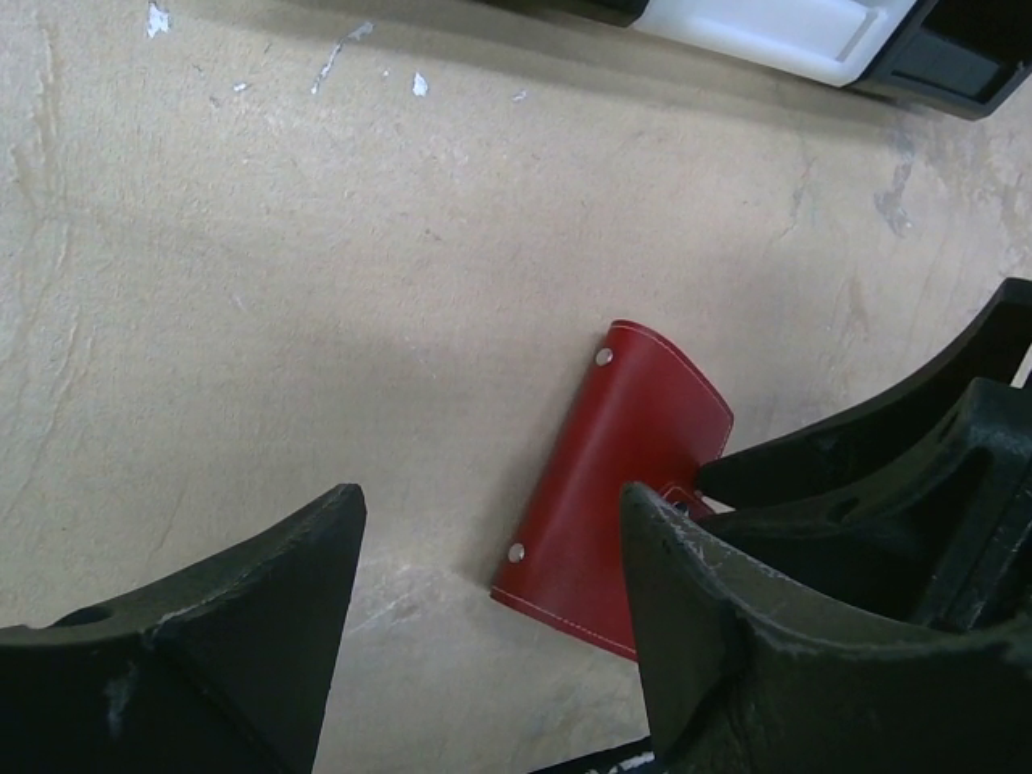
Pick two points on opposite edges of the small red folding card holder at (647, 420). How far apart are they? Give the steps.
Real span ≈ 10.4 cm
Edge pixels: (563, 631), (686, 358)
Apparent span = √((686 - 563)² + (631 - 358)²) = 299 px
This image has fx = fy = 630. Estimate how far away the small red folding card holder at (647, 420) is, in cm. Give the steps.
Depth = focal length × real span / apparent span = 630 × 10.4 / 299 = 21.9 cm
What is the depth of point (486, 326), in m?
0.210
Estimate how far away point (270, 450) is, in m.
0.175
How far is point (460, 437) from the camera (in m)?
0.206
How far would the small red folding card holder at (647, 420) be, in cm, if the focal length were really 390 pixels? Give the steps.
Depth = focal length × real span / apparent span = 390 × 10.4 / 299 = 13.6 cm
